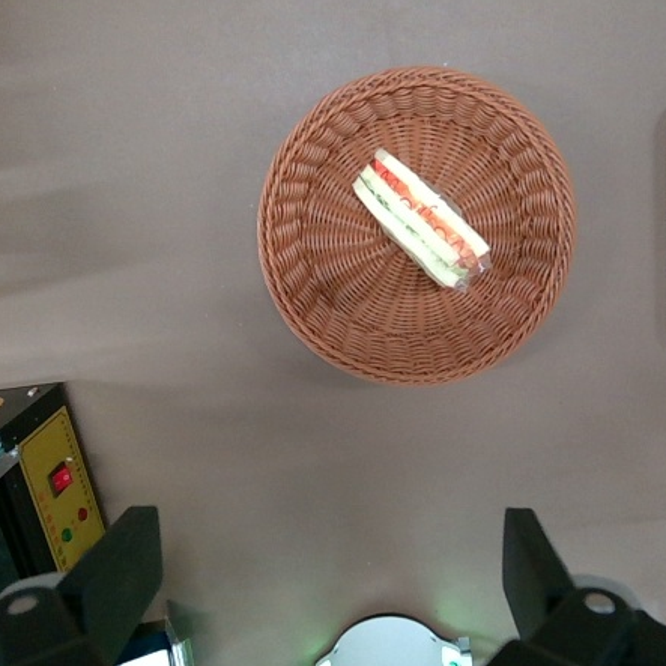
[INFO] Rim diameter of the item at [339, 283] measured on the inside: 27.5 cm
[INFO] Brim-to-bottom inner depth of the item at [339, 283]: 4.7 cm
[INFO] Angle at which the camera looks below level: 72°
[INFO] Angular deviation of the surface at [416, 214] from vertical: 49°
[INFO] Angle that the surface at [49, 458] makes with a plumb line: 2°
